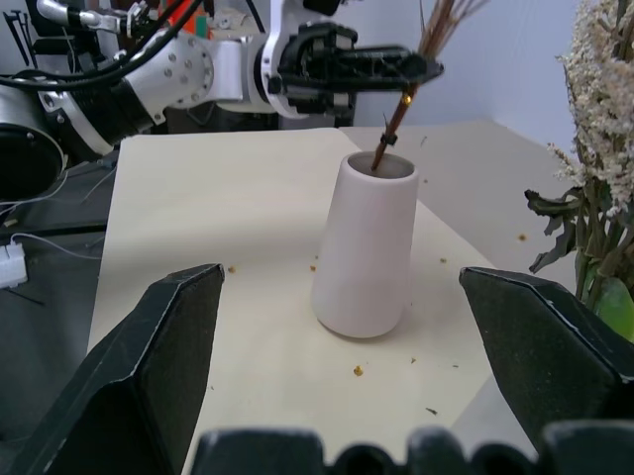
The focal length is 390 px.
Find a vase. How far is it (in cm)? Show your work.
Pixel: (360, 299)
Edges: (323, 240), (410, 250)
Size in pixels = √((410 - 323)² + (250 - 240)²) = 88 px
Physical size ≈ 6.8 cm
Depth = focal length · physical size / size in pixels = 390 · 6.8 / 88 = 30.1 cm
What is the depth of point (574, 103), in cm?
13.2
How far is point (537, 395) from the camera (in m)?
0.07
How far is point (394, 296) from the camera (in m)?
0.32
